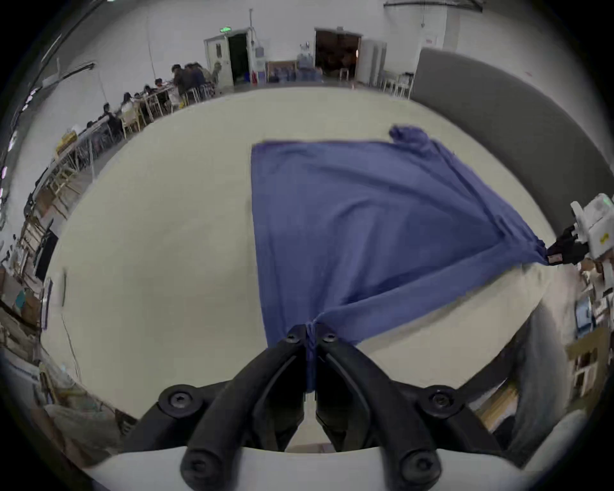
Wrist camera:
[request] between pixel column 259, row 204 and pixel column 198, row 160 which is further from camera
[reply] pixel column 198, row 160
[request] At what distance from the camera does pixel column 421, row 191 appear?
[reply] about 9.7 inches
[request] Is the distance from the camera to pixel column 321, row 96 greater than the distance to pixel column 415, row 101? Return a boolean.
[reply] false
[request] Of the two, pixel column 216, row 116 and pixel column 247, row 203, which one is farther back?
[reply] pixel column 216, row 116
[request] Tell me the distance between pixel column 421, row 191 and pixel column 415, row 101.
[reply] about 54.8 inches
